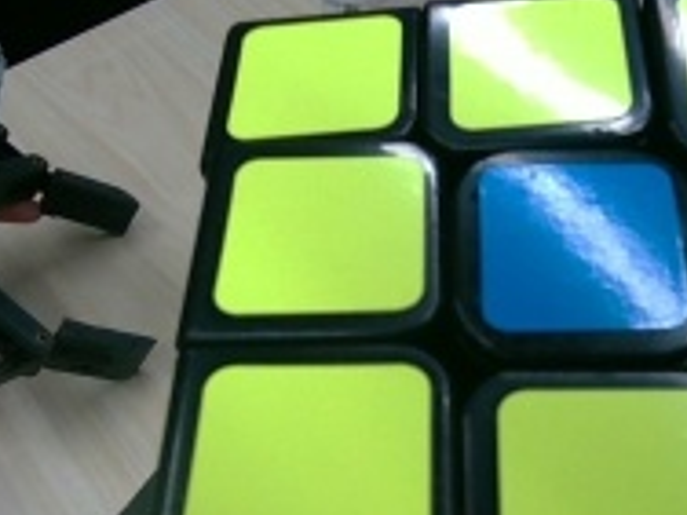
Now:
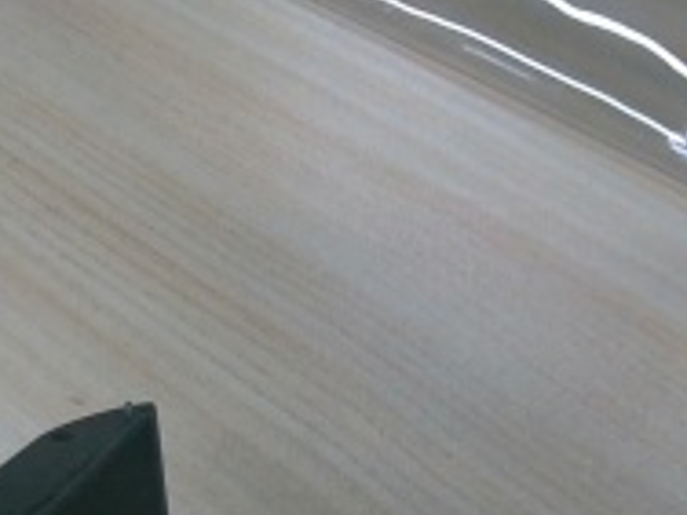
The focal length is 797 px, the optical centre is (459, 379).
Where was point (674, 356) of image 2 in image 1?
out of view
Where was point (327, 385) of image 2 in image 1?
out of view
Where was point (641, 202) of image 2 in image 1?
out of view
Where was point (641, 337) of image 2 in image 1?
out of view
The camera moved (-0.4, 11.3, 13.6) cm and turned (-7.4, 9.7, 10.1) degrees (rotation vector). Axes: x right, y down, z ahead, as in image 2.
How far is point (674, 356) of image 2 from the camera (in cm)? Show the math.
Match in image 1: out of view, so can't triangulate
Estimated depth ≈ 12.8 cm
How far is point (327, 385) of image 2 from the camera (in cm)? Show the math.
Match in image 1: out of view, so can't triangulate
Estimated depth ≈ 12.6 cm
